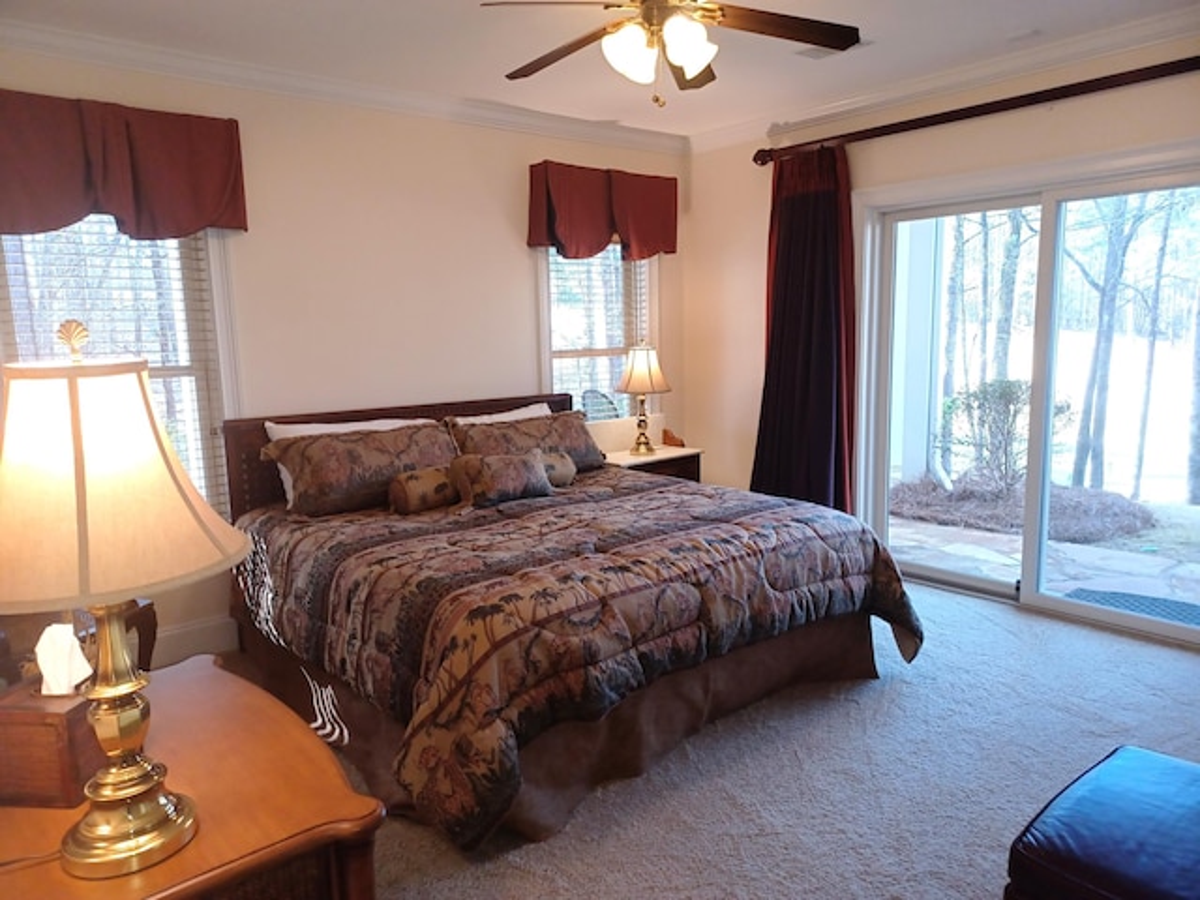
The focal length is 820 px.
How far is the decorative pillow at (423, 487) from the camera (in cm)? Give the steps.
Edge pixels: (389, 504), (457, 490)
Physical size ≈ 28.9 cm
Size in the image = √((457 - 389)² + (504 - 490)²) = 69 px
Distance = focal length · physical size / size in the image = 820 · 28.9 / 69 = 343.4 cm
